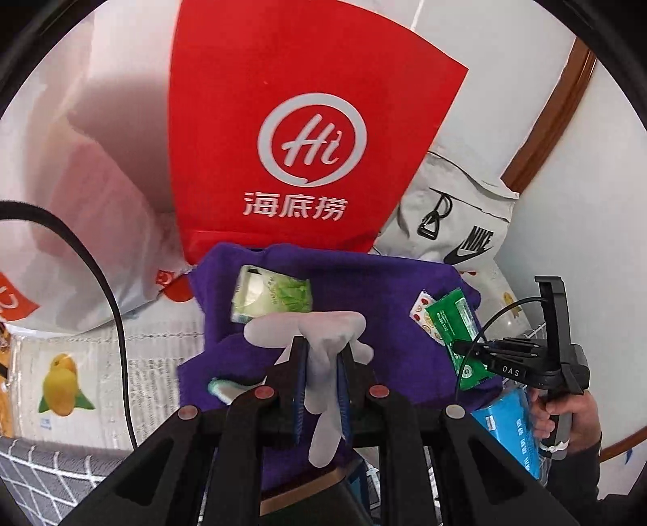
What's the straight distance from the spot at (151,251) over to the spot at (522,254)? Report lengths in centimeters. 80
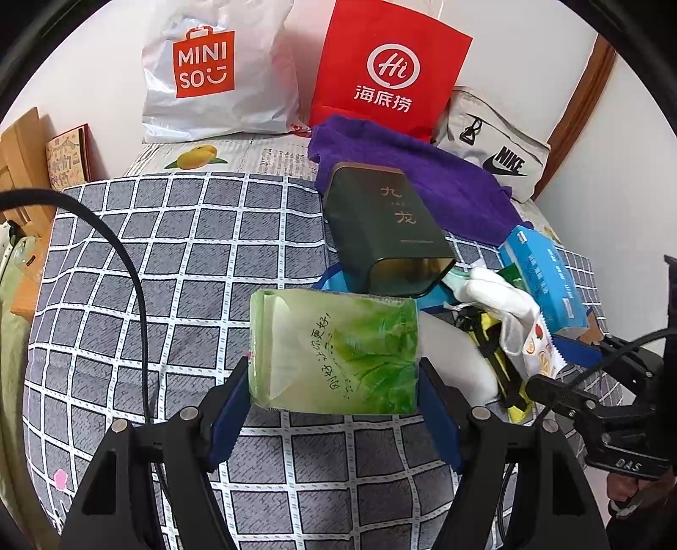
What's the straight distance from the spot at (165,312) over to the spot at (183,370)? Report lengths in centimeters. 5
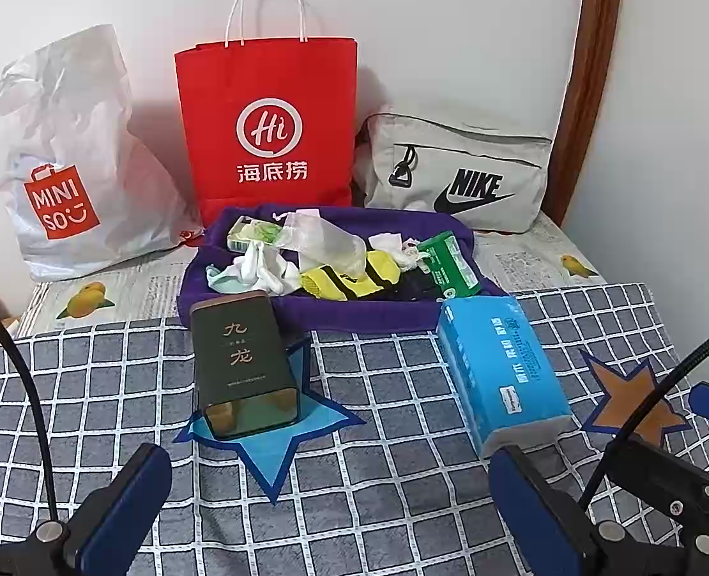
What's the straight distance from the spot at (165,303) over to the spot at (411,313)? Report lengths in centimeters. 29
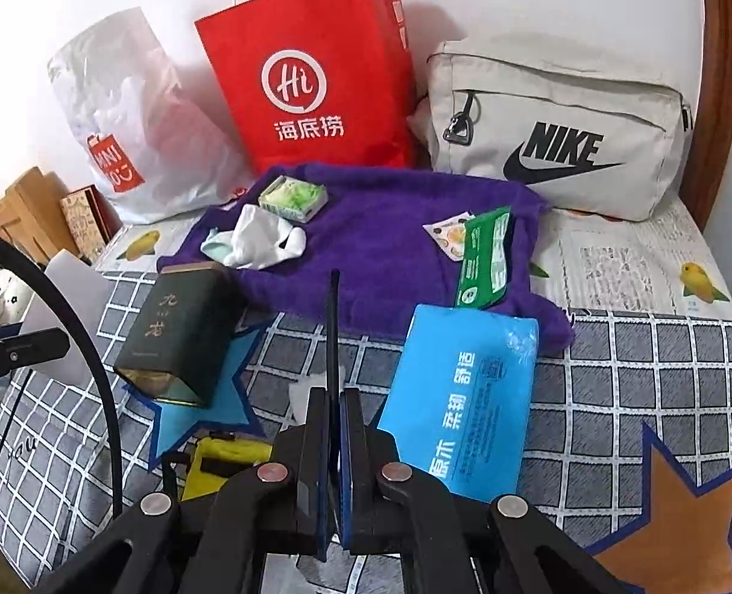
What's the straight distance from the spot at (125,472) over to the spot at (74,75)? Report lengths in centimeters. 47
